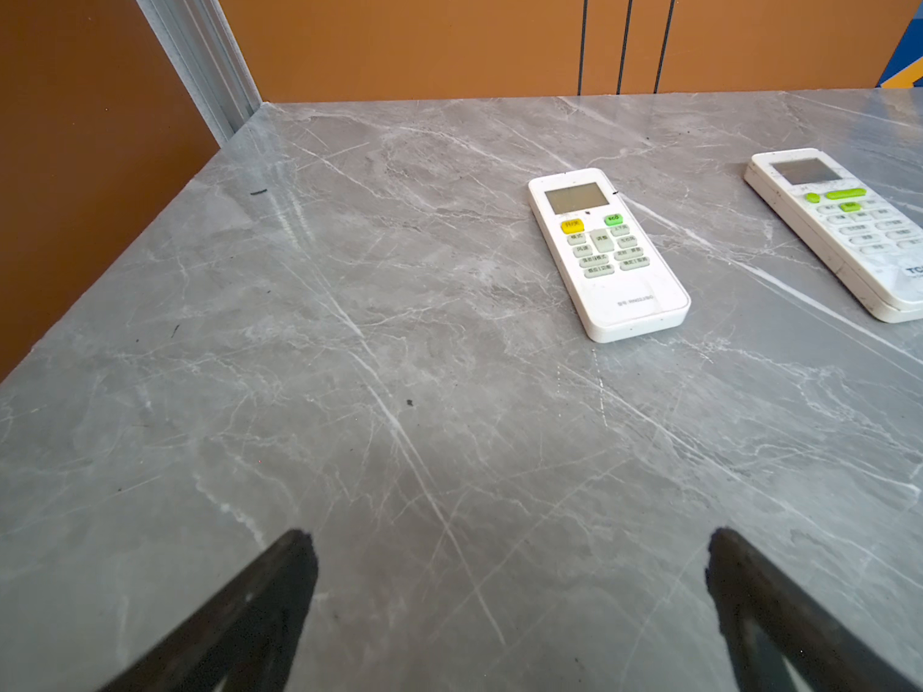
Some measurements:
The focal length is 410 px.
[INFO] lateral move to align with the white remote control at x=900, y=272: Right: 205 mm
[INFO] jaw tips to the white remote control at x=900, y=272 forward along the tool axis: 137 mm
